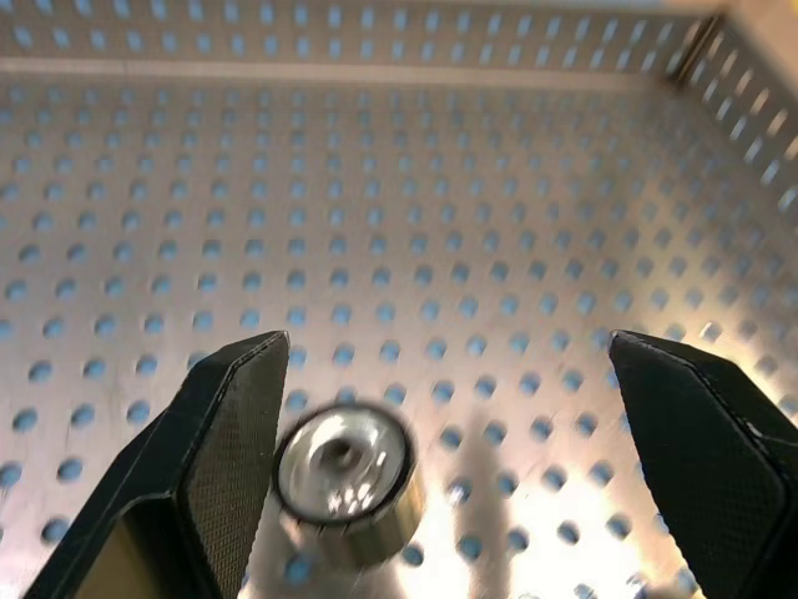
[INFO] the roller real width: 3.8 cm
